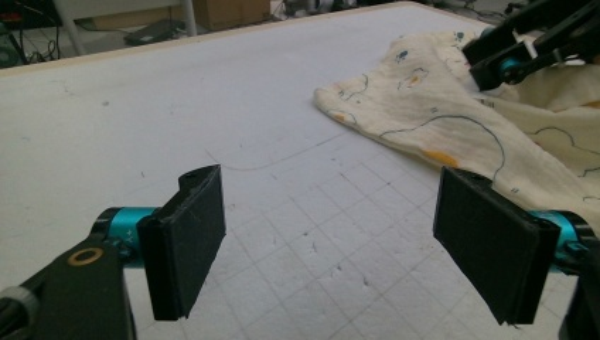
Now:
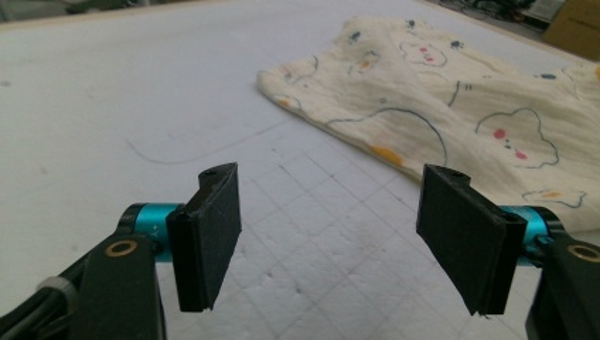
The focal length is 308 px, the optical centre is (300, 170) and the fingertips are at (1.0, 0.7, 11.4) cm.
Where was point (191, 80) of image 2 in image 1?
[255, 98]
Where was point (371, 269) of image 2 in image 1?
[432, 267]
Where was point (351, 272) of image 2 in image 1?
[413, 269]
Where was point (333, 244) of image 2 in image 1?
[394, 244]
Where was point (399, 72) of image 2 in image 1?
[449, 84]
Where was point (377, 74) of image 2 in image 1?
[426, 87]
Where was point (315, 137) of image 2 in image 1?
[370, 148]
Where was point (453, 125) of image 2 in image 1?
[508, 126]
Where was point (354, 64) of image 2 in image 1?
[403, 80]
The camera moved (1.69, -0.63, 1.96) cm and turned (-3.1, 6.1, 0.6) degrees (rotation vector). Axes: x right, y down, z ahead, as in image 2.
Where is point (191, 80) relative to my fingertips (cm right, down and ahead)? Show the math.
Same point in image 1: (255, 98)
Lens distortion: small
Without the rotation = (255, 98) rotated by (3.1, -6.1, -0.6) degrees = (219, 79)
Shift in x = 219 - 191 = 28 px
Pixels from centre = 219 - 300 = -81 px
Depth = (focal length * move right - pixels from centre * move ahead) / shift = (308 * 1.69 - (-81) * 1.96) / 28 = (520.52 - (-158.76)) / 28 = 679.28 / 28 = 24.3 cm
Right of the camera = (x - centre x) * depth / focal length = (191 - 300) * 24.3 / 308 = -8.6 cm
Down from the camera = (y - centre y) * depth / focal length = (80 - 170) * 24.3 / 308 = -7.1 cm
Offset = (right, down, depth) - fingertips = (-8.6, -7.1, 24.3) - (1.0, 0.7, 11.4) = (-9.6, -7.8, 12.9) cm
Would closing now pinch that exact spot? no
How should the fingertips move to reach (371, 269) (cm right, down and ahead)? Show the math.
Same point in image 1: (432, 267)
Lens distortion: small
Without the rotation = (432, 267) rotated by (3.1, -6.1, -0.6) degrees = (394, 245)
Shift in y = 245 - 269 = -24 px
Pixels from centre = 245 - 170 = 75 px
Depth = (focal length * move down - pixels from centre * move ahead) / shift = (308 * (-0.63) - 75 * 1.96) / (-24) = (-194.04 - 147) / (-24) = -341.04 / (-24) = 14.2 cm
Right of the camera = (x - centre x) * depth / focal length = (371 - 300) * 14.2 / 308 = 3.3 cm
Down from the camera = (y - centre y) * depth / focal length = (269 - 170) * 14.2 / 308 = 4.6 cm
Offset = (right, down, depth) - fingertips = (3.3, 4.6, 14.2) - (1.0, 0.7, 11.4) = (2.3, 3.9, 2.8) cm
Would closing now pinch that exact spot? no
